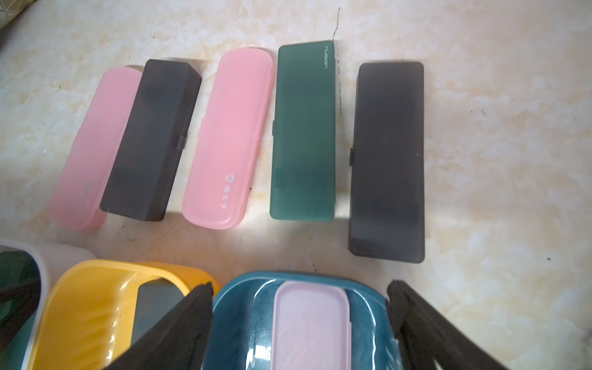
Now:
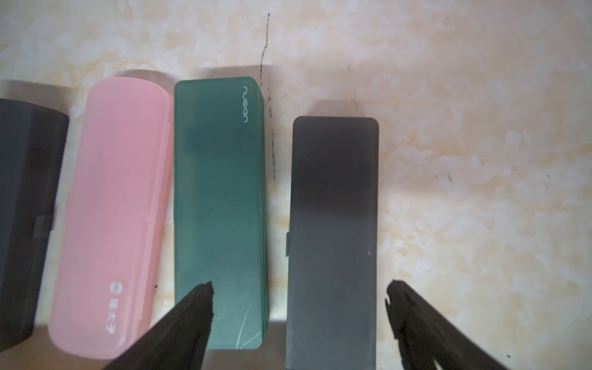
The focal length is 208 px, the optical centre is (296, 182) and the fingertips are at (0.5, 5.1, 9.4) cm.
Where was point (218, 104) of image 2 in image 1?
[307, 58]
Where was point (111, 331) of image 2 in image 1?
[224, 207]
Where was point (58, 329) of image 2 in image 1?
[187, 207]
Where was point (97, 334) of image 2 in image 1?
[214, 209]
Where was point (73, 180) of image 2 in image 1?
[205, 113]
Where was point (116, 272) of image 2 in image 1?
[230, 168]
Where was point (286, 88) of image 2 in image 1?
[350, 54]
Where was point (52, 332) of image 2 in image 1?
[183, 210]
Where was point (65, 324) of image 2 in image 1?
[193, 203]
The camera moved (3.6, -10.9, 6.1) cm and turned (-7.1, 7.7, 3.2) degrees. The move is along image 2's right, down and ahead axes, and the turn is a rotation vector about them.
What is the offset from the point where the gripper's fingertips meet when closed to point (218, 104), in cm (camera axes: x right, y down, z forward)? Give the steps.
Same point in image 1: (307, 58)
Lens distortion: small, but non-square pixels can throw off triangulation
Depth ≈ 17.0 cm
Right of the camera ≈ -6.4 cm
Down from the camera ≈ -6.0 cm
Offset = (right, down, depth) - fingertips = (-6.4, -6.0, 17.0) - (0.5, 5.1, 9.4) = (-6.9, -11.1, 7.6) cm
Between the fingers? no
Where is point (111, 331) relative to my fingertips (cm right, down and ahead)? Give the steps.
Same point in image 1: (224, 207)
Lens distortion: small
With the camera's turn undone = (224, 207) rotated by (7.1, -7.7, -3.2) degrees = (193, 187)
Parallax in y = 187 - 331 = -144 px
Pixels from centre = 187 - 182 = 5 px
Depth = (focal length · move down - pixels from centre · move ahead) / parallax = (208 · (-10.9) - 5 · 6.1) / (-144) = (-2267.2 - 30.5) / (-144) = -2297.7 / (-144) = 16.0 cm
Right of the camera ≈ -14.3 cm
Down from the camera ≈ 10.7 cm
Offset = (right, down, depth) - fingertips = (-14.3, 10.7, 16.0) - (0.5, 5.1, 9.4) = (-14.8, 5.6, 6.6) cm
Between the fingers? no
